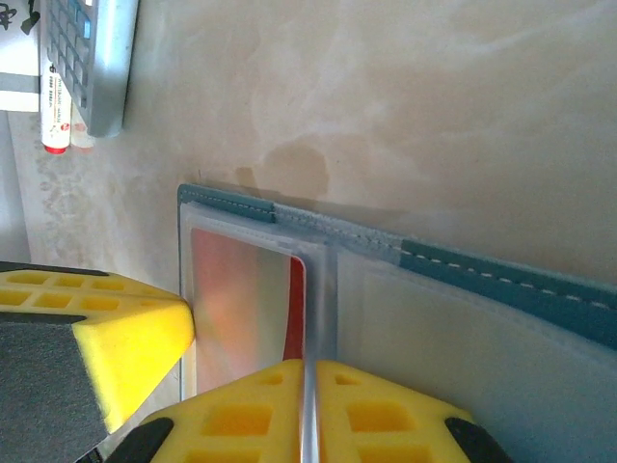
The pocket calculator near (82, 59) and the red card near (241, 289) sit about 12.3 centimeters from each other.
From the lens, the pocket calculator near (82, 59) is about 16.0 centimeters away.
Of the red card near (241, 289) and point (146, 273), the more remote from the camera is point (146, 273).
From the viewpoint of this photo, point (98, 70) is 15.8 centimeters away.
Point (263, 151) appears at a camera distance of 10.9 centimeters.
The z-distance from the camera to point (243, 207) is 12.0 centimeters.
